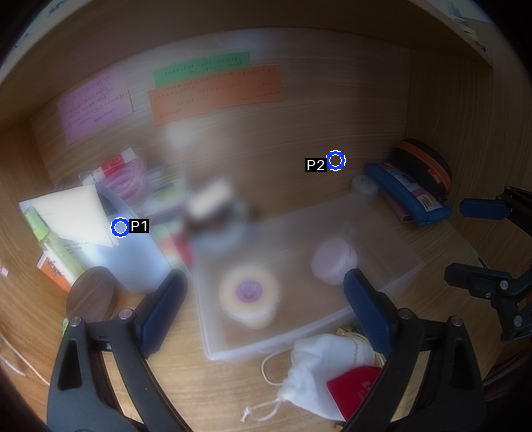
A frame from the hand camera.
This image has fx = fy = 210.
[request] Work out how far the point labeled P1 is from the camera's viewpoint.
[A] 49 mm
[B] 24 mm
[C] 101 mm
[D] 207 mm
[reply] D
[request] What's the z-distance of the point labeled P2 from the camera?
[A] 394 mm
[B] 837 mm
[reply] A
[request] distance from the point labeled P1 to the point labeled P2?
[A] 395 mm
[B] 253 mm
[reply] A
